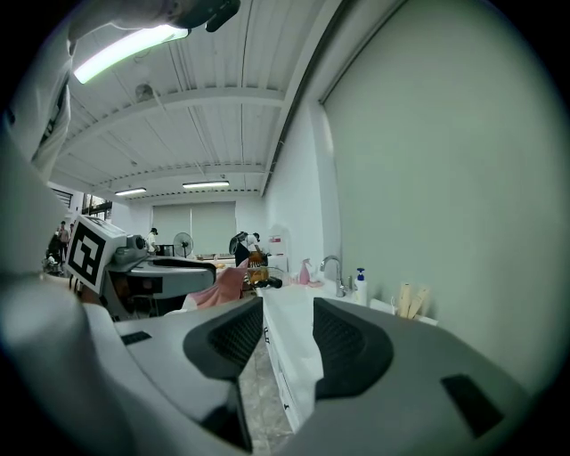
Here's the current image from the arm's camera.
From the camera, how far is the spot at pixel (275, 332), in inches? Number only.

17.2

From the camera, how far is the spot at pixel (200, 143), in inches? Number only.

76.9

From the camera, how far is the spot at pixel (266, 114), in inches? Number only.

61.5

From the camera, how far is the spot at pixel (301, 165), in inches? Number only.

53.4

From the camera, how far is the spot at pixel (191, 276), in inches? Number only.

5.2

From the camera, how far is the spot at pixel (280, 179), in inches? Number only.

92.6

